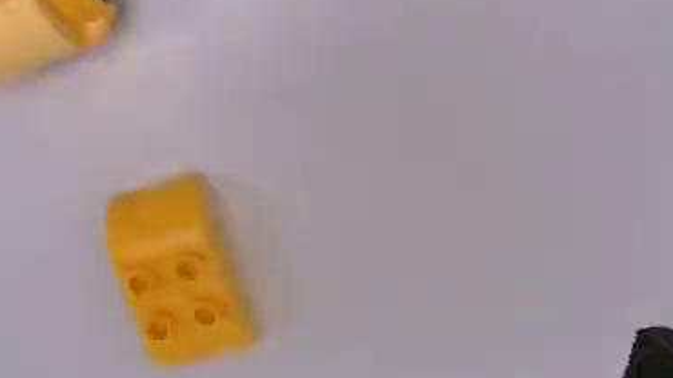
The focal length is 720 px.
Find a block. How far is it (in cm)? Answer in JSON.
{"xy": [166, 244], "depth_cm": 21.9}
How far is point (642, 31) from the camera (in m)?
0.22
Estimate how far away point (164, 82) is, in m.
0.23
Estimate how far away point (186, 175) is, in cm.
23.7
